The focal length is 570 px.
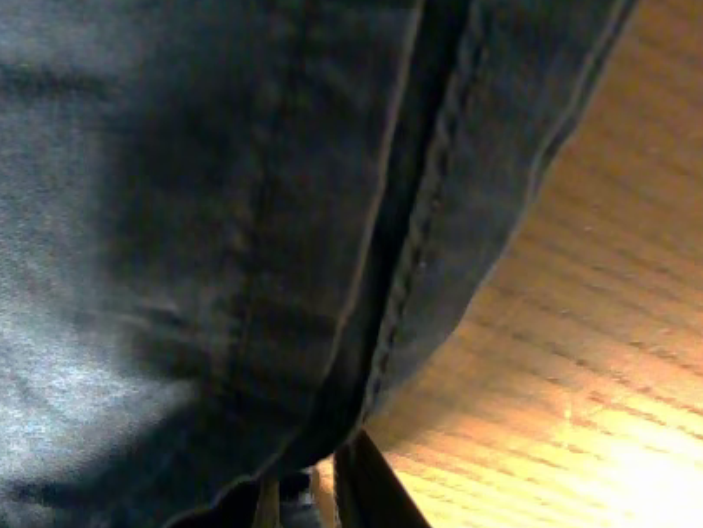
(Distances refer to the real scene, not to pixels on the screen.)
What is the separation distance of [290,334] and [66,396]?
3.7 cm

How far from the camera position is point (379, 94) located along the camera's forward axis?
0.211ft

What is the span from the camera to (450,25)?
6.2cm

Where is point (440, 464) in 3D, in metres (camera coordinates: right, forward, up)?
(0.015, 0.099, -0.035)

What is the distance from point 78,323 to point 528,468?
77 millimetres

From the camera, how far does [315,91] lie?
2.49 inches

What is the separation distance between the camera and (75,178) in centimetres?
6.6

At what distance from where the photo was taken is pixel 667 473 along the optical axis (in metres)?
0.10

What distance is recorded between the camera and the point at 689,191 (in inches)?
2.88

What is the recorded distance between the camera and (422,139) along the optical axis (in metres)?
0.07

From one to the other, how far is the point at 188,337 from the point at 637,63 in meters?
0.07

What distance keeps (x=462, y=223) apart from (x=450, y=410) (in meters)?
0.03

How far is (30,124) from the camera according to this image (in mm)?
62

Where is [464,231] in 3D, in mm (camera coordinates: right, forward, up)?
(14, 73, 4)

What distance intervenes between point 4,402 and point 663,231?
0.10 meters

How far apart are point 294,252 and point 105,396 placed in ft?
0.13

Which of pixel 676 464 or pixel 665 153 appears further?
pixel 676 464

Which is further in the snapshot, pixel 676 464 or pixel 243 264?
pixel 676 464

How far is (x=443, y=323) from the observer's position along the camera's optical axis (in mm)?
80

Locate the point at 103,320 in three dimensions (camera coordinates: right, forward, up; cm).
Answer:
(-3.5, 7.6, -0.8)

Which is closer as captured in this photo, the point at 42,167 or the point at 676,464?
the point at 42,167
